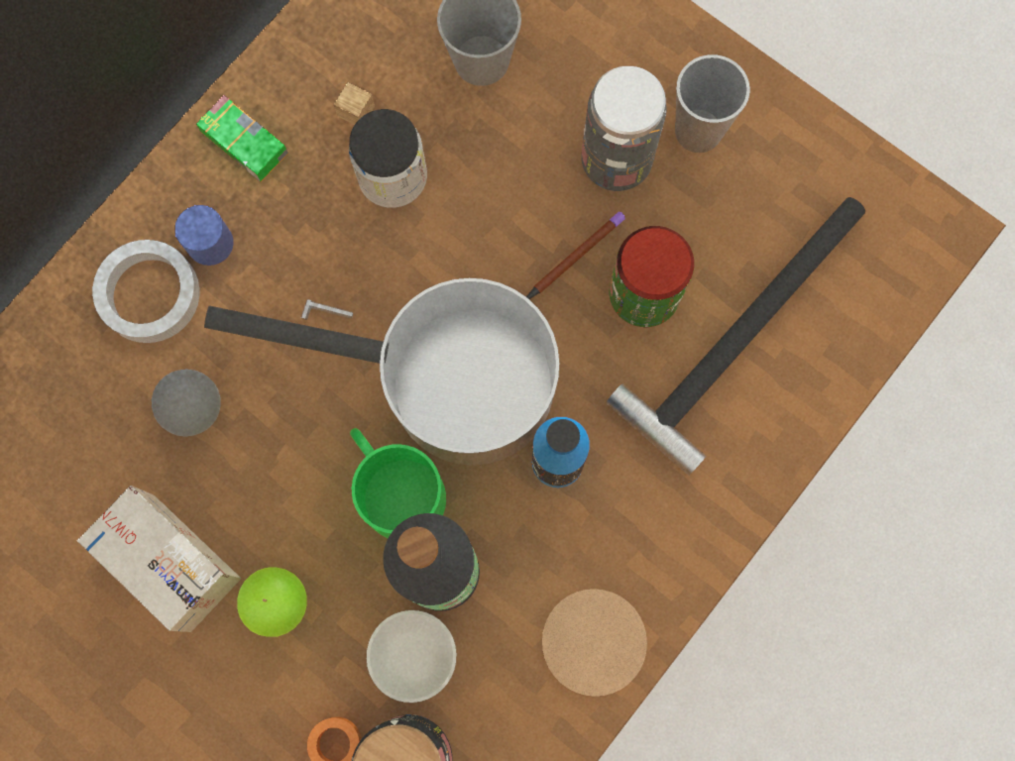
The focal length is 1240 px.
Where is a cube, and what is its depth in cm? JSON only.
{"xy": [353, 103], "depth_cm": 130.2}
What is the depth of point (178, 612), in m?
1.142
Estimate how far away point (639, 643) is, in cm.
120.6
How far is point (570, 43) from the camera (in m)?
1.347
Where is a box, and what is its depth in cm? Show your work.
Pixel: (159, 560)
Edges: (107, 510), (211, 609)
Size in pixels = √((211 - 107)² + (609 - 510)²) = 144 px
Real size ≈ 13.6 cm
Depth = focal length × real size / size in pixels = 1240 × 13.6 / 144 = 117.1 cm
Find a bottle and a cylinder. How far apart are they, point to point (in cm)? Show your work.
Bottle: pixel (431, 562), depth ≈ 94.1 cm
Cylinder: pixel (204, 235), depth ≈ 125.1 cm
Offset in the image plane ≈ 37.8 cm
Depth offset = 125.1 - 94.1 = 31.0 cm
Distance = √(offset in the image plane² + depth offset²) = √(37.8² + 31.0²) = 48.9 cm
